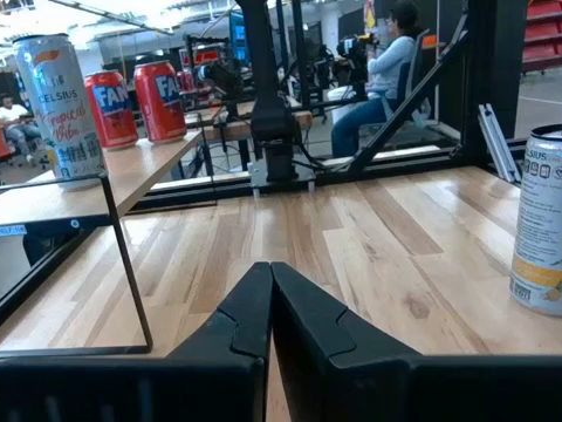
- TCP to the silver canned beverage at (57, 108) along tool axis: 332 mm
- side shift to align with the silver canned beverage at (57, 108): 209 mm to the left
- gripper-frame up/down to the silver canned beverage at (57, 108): 23 mm up
